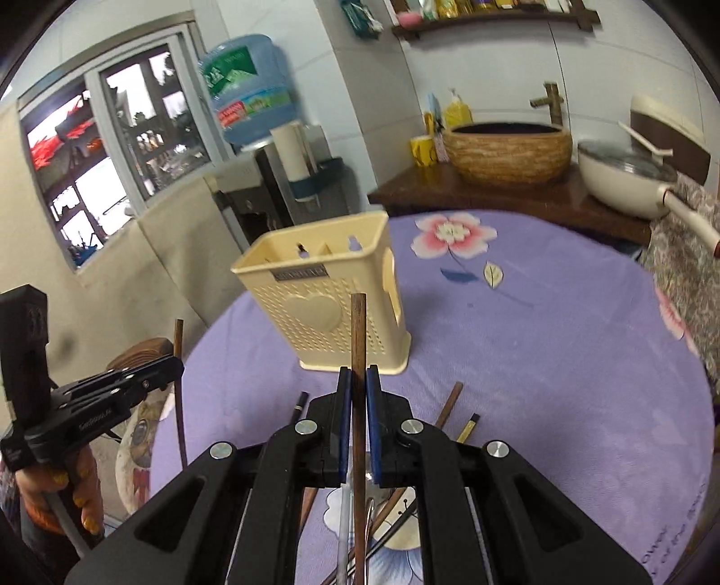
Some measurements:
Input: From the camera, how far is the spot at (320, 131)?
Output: 796 millimeters
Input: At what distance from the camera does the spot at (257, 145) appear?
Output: 710 millimeters
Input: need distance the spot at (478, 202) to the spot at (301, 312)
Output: 536 millimeters
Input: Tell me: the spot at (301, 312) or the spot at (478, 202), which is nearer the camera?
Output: the spot at (301, 312)
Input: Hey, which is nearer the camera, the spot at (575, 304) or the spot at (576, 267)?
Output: the spot at (575, 304)
